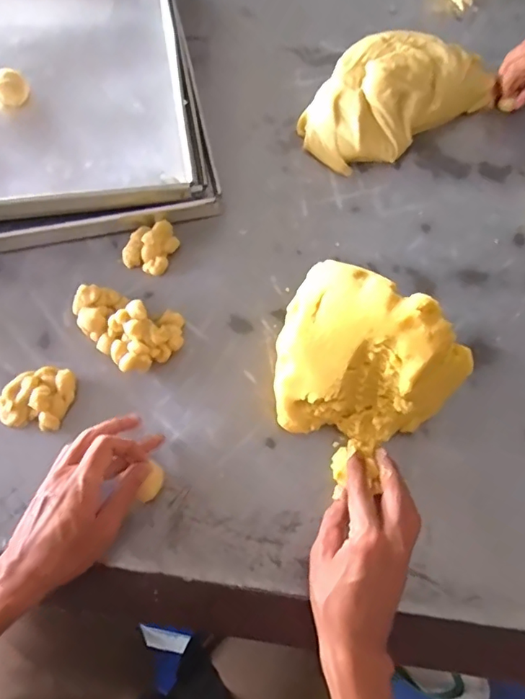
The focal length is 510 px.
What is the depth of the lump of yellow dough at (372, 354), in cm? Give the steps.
Opposite edges: (276, 356), (472, 356)
Physical size ~ 17.5 cm
Apparent size = 472 - 276 = 196 px
Depth = focal length * physical size / apparent size = 510 * 17.5 / 196 = 45.5 cm
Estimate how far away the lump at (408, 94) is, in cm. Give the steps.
Opposite edges: (304, 149), (474, 54)
Physical size ~ 24.1 cm
Apparent size = sqrt((474 - 304)**2 + (149 - 54)**2) = 195 px
Depth = focal length * physical size / apparent size = 510 * 24.1 / 195 = 63.0 cm
